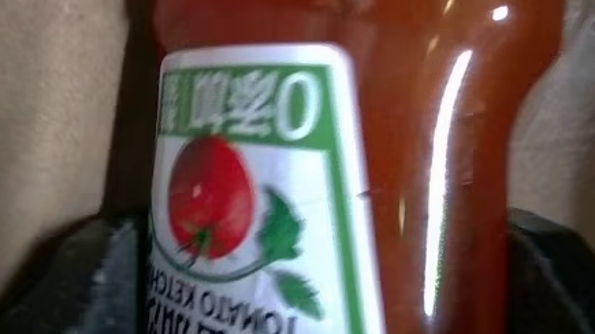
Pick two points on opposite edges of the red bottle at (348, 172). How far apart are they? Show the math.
Physical span ≈ 4.9 cm
Edge pixels: (156, 161), (505, 181)
Span in pixels = √((505 − 156)² + (181 − 161)²) = 350 px
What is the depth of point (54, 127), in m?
0.088
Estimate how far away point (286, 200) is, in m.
0.067
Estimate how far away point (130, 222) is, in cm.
8.1
